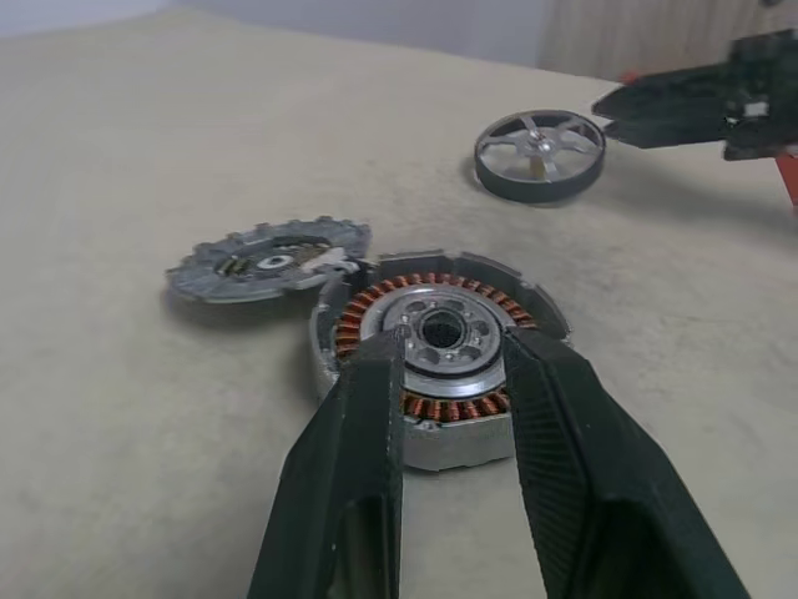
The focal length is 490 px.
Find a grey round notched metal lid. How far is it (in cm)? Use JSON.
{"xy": [256, 265], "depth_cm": 20.7}
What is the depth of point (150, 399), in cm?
17.0
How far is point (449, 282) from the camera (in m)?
0.19
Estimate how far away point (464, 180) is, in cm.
31.0
